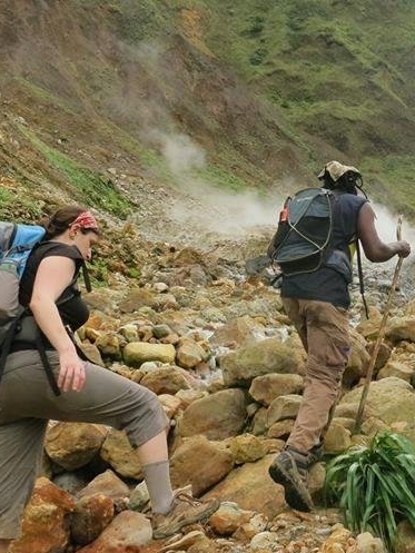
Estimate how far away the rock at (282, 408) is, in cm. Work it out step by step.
Opposite edges: (266, 412), (301, 403)
Physical span ~ 22.7 cm
Apparent span = sqrt((301 - 266)**2 + (412 - 403)**2) = 36 px
Focal length ~ 700 px
Distance from the camera = focal length * physical span / apparent span = 700 * 22.7 / 36 = 441.4 cm
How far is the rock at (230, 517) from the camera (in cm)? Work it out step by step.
Opposite edges: (238, 506), (215, 534)
Physical span ~ 18.0 cm
Apparent span = sqrt((238 - 215)**2 + (534 - 506)**2) = 36 px
Distance from the camera = focal length * physical span / apparent span = 700 * 18.0 / 36 = 350.0 cm
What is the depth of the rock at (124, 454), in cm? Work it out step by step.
Opposite edges: (108, 429), (138, 480)
Physical span ~ 37.2 cm
Apparent span = sqrt((138 - 108)**2 + (480 - 429)**2) = 59 px
Distance from the camera = focal length * physical span / apparent span = 700 * 37.2 / 59 = 441.4 cm
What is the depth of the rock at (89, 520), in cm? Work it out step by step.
Opposite edges: (91, 494), (91, 542)
Physical span ~ 24.9 cm
Apparent span = 542 - 494 = 48 px
Distance from the camera = focal length * physical span / apparent span = 700 * 24.9 / 48 = 363.1 cm
